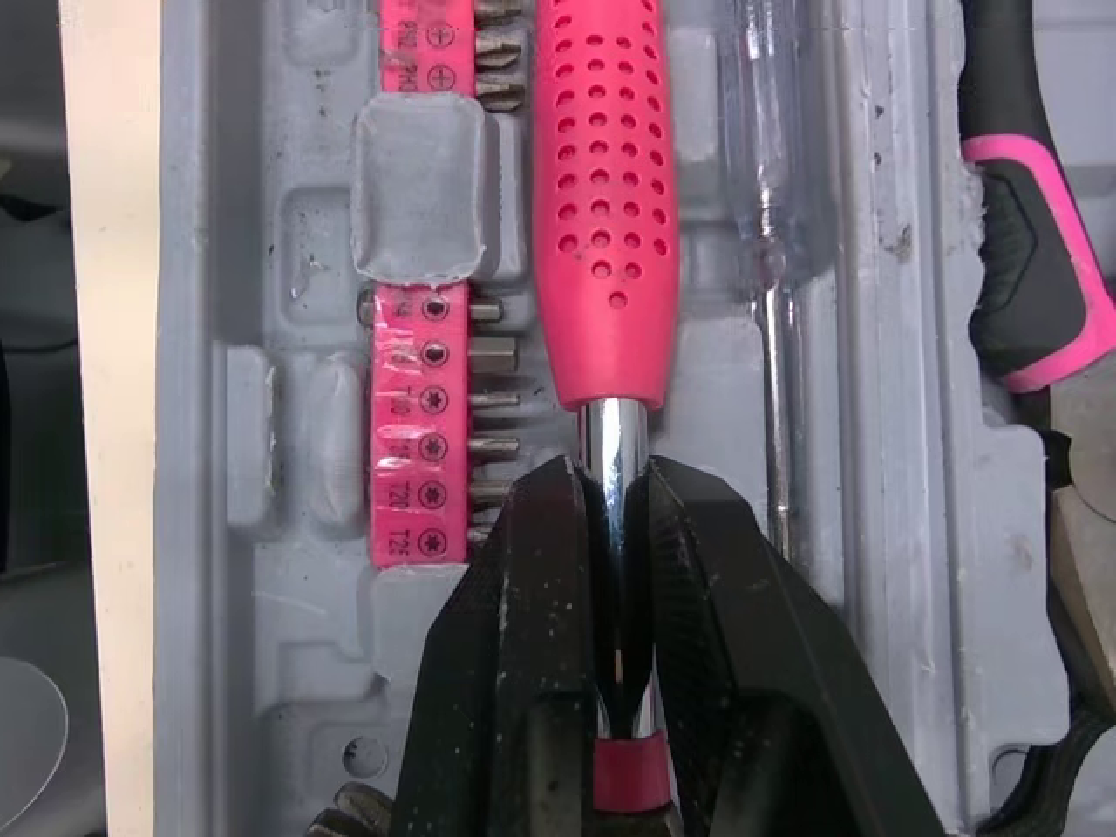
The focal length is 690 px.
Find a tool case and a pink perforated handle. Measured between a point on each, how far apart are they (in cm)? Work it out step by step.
Tool case: pixel (288, 632), depth ~ 11.9 cm
Pink perforated handle: pixel (605, 204), depth ~ 10.0 cm
Offset in the image plane ~ 8.7 cm
Depth offset = 11.9 - 10.0 = 1.9 cm
Distance = sqrt(offset in the image plane**2 + depth offset**2) = sqrt(8.7**2 + 1.9**2) = 8.9 cm
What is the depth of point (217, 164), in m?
0.117
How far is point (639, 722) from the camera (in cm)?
9.2
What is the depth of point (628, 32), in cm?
10.5
